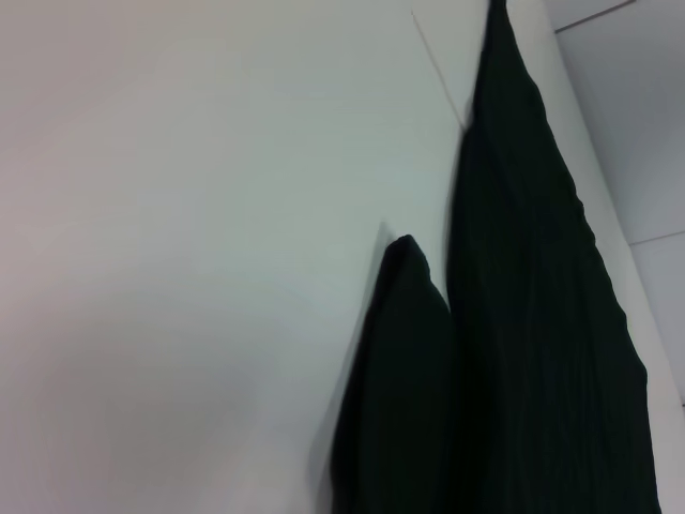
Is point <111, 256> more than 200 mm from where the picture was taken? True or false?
False.
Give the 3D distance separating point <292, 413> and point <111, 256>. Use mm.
72
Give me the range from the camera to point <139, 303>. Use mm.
147
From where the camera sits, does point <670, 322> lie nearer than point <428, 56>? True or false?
False.
